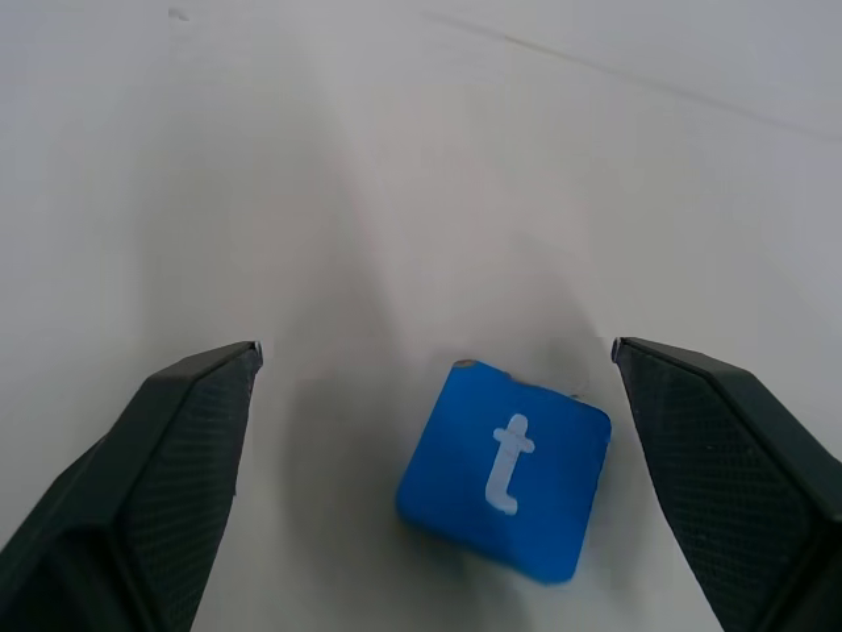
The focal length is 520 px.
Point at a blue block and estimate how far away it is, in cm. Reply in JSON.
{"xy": [504, 490], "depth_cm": 9.0}
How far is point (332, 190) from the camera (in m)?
0.137
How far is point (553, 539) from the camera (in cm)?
8.6
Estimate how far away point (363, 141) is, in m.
0.146
